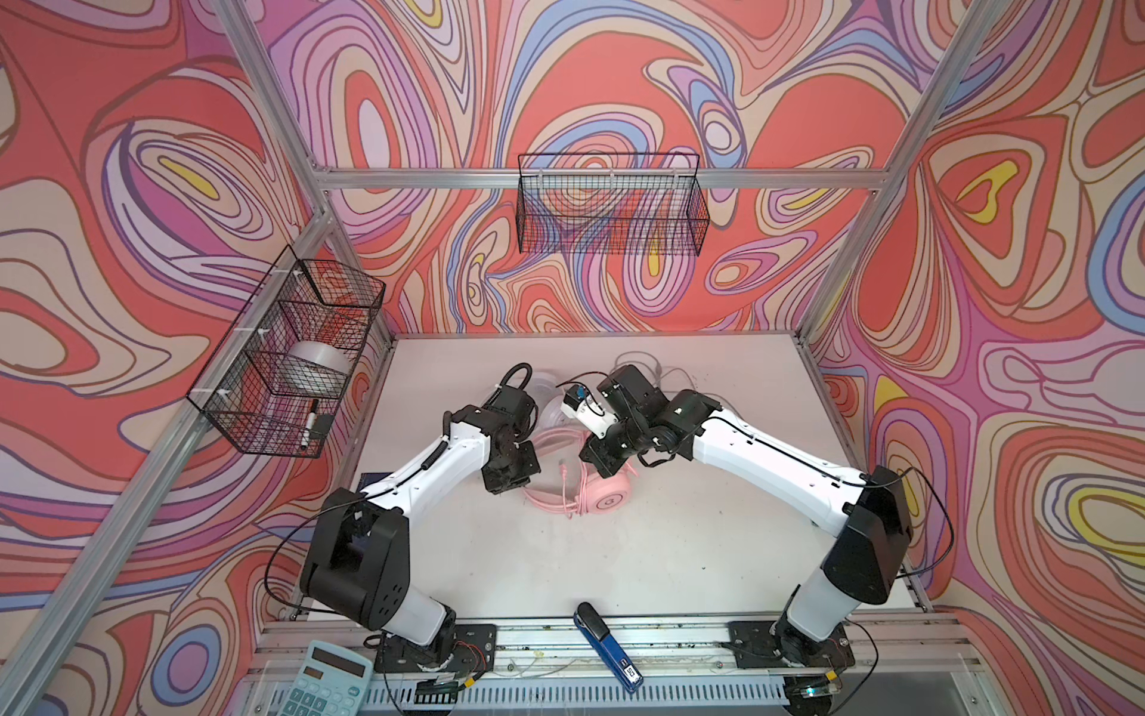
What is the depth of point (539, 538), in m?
0.874
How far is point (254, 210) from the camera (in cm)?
76.5
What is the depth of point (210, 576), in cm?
66.0
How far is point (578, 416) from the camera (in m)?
0.711
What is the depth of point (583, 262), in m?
1.117
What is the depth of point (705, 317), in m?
1.260
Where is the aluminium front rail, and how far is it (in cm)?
(526, 659), 73.6 cm
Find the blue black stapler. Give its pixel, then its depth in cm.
(588, 619), 72.9 cm
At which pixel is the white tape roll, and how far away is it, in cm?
(318, 368), 70.6 cm
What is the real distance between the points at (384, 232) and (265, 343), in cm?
41.7
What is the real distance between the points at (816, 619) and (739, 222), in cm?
82.8
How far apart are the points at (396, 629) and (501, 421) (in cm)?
28.9
